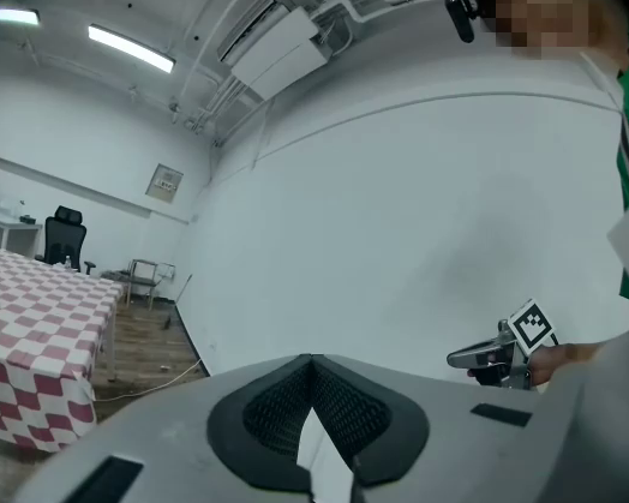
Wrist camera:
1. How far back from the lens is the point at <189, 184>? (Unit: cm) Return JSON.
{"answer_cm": 267.3}
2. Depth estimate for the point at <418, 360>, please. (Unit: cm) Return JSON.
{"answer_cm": 48.3}
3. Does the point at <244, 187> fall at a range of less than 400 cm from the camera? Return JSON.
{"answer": true}
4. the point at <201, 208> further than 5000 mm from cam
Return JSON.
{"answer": false}
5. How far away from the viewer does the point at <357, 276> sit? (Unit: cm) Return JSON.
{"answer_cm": 71.8}
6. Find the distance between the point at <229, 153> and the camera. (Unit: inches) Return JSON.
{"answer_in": 101.7}
